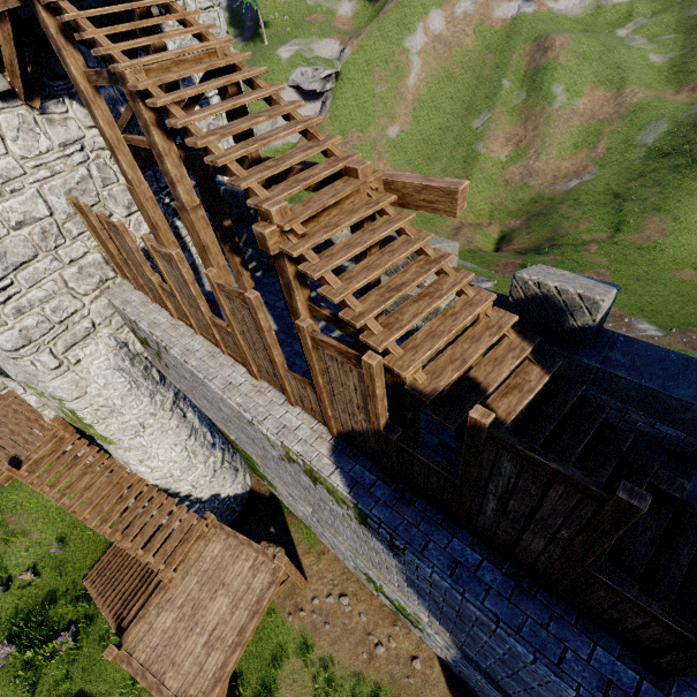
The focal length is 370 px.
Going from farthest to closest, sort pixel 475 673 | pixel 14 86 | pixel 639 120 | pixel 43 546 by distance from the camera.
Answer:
1. pixel 639 120
2. pixel 43 546
3. pixel 475 673
4. pixel 14 86

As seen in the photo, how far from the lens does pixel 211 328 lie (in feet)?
21.7

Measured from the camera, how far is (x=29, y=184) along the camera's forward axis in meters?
7.63

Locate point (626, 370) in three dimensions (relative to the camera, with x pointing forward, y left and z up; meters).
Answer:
(5.58, -4.17, -0.33)

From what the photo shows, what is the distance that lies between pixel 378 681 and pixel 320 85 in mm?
61808

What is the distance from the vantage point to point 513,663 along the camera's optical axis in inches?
155

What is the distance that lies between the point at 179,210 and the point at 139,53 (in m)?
5.82

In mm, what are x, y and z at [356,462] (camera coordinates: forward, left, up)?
(5115, -109, -1593)

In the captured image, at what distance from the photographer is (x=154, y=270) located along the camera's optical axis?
10556 millimetres

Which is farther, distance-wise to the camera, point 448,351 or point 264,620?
point 264,620

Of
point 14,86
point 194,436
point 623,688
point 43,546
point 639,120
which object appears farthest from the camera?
point 639,120

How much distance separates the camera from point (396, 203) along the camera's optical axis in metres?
5.42

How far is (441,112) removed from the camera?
51.6m

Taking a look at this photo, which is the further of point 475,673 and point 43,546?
point 43,546

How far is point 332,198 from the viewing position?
4.70 m

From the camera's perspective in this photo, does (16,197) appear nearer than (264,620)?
Yes

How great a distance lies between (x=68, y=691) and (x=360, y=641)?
32.4ft

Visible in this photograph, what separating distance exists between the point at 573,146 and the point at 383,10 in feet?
115

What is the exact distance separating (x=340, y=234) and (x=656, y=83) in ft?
195

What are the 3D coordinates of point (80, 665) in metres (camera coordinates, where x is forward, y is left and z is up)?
(12.40, 9.26, -10.92)

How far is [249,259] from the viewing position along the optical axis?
1168cm

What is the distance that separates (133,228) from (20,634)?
1512cm

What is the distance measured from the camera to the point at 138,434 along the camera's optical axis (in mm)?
10790
